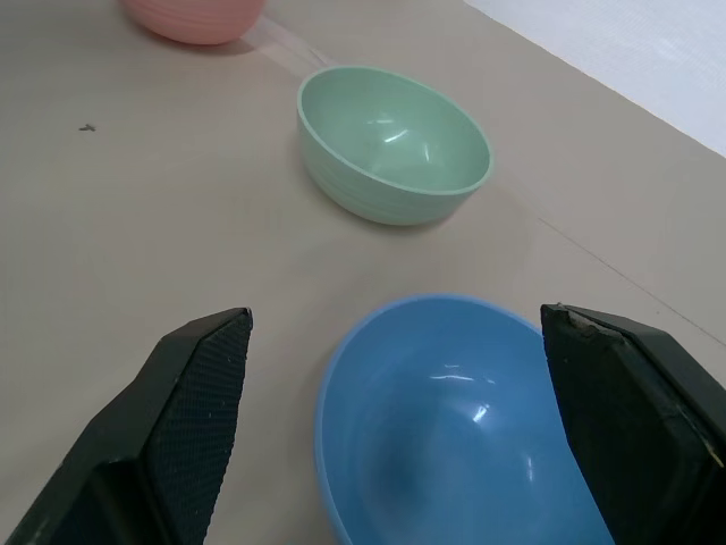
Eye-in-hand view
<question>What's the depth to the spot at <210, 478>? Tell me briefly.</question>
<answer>The depth at the spot at <210, 478> is 7.6 cm.</answer>
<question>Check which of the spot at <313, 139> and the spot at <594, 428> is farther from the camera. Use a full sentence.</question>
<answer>Out of the spot at <313, 139> and the spot at <594, 428>, the one further from the camera is the spot at <313, 139>.</answer>
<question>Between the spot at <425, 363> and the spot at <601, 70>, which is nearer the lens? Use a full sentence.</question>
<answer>In the comparison between the spot at <601, 70> and the spot at <425, 363>, the closer to the camera is the spot at <425, 363>.</answer>
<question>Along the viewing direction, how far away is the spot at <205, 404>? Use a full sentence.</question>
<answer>From the viewpoint of this photo, the spot at <205, 404> is 7.5 cm away.</answer>
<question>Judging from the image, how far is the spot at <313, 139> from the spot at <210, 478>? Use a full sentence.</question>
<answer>The estimated distance from the spot at <210, 478> to the spot at <313, 139> is 20.4 cm.</answer>
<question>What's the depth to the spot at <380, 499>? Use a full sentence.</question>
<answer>The camera is separated from the spot at <380, 499> by 17.8 cm.</answer>
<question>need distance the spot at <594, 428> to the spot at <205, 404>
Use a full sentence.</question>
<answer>Measured in 3D, the distance from the spot at <594, 428> to the spot at <205, 404> is 6.7 cm.</answer>
